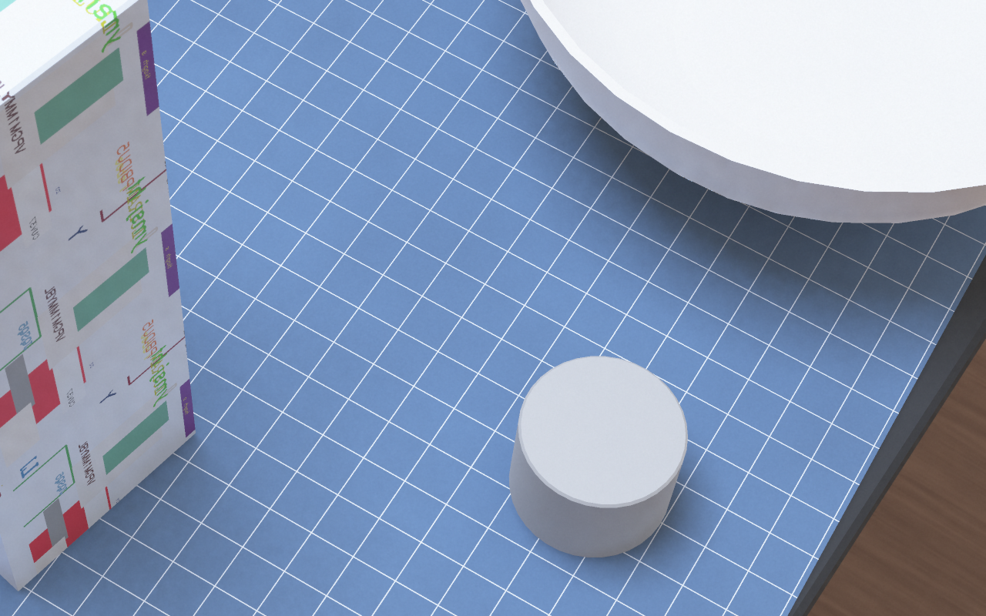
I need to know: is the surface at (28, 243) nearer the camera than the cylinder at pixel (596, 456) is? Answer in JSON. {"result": true}
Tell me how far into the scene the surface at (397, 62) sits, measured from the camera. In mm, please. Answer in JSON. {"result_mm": 602}
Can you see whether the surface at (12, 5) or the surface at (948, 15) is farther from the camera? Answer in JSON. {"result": "surface at (948, 15)"}
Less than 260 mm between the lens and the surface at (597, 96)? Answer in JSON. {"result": false}
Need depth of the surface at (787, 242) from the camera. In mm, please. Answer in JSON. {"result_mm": 580}
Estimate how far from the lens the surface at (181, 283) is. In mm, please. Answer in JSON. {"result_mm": 560}
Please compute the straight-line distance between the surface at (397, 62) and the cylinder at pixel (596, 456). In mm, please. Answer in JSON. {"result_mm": 151}
